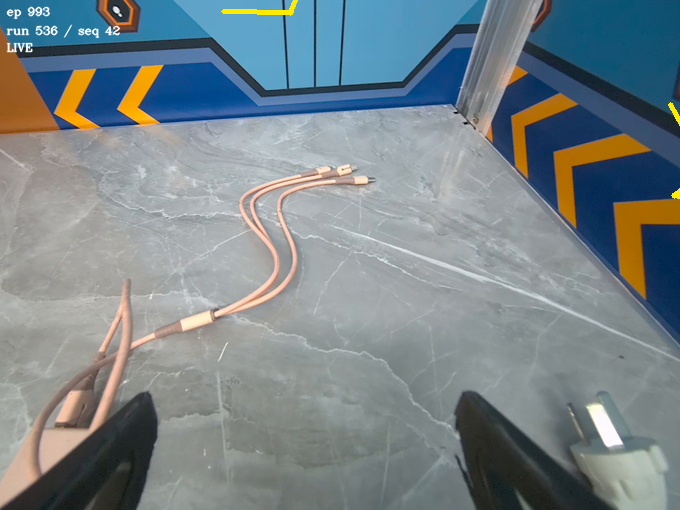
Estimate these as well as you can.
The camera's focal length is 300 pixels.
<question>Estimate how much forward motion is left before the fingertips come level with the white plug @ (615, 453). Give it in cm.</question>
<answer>1.8 centimetres.</answer>
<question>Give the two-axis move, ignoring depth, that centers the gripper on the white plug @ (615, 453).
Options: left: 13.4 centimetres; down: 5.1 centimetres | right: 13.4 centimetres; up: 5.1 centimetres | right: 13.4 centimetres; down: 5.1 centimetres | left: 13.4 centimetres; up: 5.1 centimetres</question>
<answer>right: 13.4 centimetres; down: 5.1 centimetres</answer>
